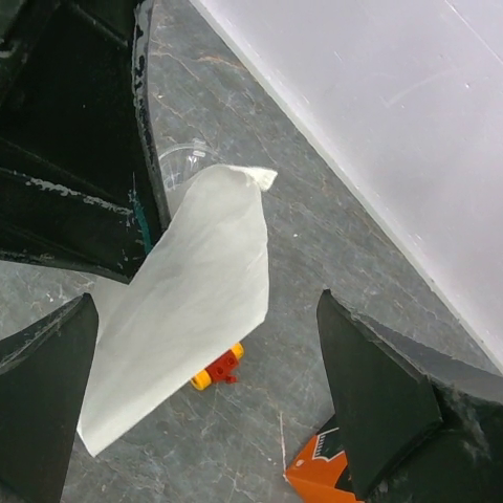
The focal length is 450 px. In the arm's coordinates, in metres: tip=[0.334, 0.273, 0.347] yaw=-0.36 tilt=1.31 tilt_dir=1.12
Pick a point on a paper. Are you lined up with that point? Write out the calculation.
Paper: at (190, 306)
Spot straight below the gripper: (188, 320)
Gap right in the picture ≈ 0.000 m
Gap up in the picture ≈ 0.004 m
Picture right, in the arm's axes = (cos(yaw), sin(yaw)) = (cos(-0.36), sin(-0.36)) = (0.936, -0.352)
Picture up, in the arm's axes = (-sin(yaw), cos(yaw)) = (0.352, 0.936)
Move = gap right × picture right + gap up × picture up = 0.000 × (0.936, -0.352) + 0.004 × (0.352, 0.936) = (0.001, 0.004) m
New position = tip + move = (0.334, 0.273) + (0.001, 0.004) = (0.335, 0.277) m
Distance to move = √(0.001² + 0.004²) = 0.004 m
Lined up (within 0.02 m)? 0.004 < 0.02, so yes
